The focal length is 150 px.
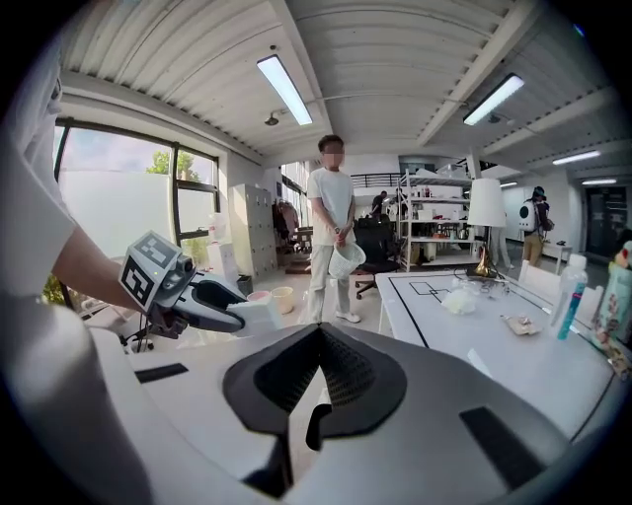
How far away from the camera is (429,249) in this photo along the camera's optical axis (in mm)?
2603

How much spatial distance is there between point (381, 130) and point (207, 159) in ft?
11.416

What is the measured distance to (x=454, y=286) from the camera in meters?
0.401

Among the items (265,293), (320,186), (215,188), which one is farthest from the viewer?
(215,188)

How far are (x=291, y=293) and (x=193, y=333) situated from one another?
4.104 feet

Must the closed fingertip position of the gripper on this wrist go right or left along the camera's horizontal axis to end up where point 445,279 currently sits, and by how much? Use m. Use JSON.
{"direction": "right", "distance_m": 0.488}

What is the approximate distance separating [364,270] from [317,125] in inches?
106.89

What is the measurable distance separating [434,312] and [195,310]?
47.7cm

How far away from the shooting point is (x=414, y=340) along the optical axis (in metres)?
0.232

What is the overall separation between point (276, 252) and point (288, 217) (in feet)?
3.482

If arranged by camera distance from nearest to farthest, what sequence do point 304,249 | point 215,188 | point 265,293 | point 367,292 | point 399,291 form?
point 399,291, point 265,293, point 367,292, point 215,188, point 304,249

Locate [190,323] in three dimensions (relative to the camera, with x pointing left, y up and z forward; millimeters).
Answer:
(174, -97, 152)

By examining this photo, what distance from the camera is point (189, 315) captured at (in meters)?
0.149

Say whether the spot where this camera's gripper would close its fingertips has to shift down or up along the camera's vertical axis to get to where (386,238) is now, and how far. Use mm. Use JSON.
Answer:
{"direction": "up", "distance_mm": 262}

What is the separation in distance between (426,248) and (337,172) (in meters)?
2.582

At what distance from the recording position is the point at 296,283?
2635 millimetres

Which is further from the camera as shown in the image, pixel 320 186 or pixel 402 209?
pixel 402 209

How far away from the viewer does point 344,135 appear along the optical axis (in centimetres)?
266.9

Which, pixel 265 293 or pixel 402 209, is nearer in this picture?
pixel 265 293

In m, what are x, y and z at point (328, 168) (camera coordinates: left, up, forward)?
(-0.078, 0.700, 1.163)

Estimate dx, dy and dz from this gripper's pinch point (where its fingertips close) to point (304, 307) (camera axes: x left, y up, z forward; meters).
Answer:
(0.177, -0.666, 1.720)

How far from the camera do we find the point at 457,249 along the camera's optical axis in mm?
3015

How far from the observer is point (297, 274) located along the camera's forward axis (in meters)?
3.099

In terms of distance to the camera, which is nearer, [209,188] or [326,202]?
[326,202]

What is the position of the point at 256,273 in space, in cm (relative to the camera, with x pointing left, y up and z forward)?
(118.8, -43.2, 267.9)

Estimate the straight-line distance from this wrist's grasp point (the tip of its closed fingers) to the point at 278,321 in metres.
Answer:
0.124

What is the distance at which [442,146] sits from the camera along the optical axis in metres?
2.424
